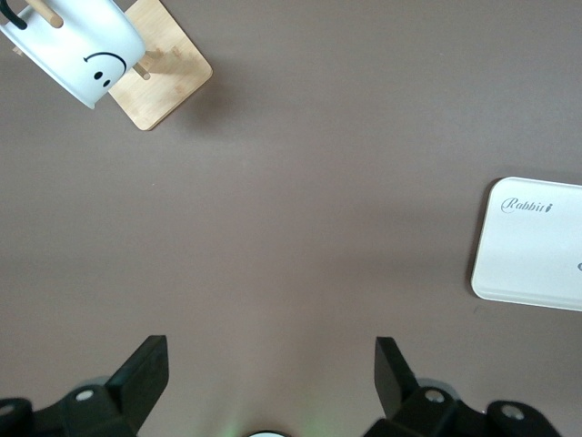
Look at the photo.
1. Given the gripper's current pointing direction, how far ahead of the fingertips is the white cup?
Counting only the direction the gripper points, the white cup is ahead of the jaw tips by 0.162 m.
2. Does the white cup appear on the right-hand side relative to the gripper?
no
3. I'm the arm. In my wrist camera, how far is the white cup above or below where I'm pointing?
In gripper coordinates, the vertical delta from the gripper's pointing axis to the white cup is 0.197 m up.
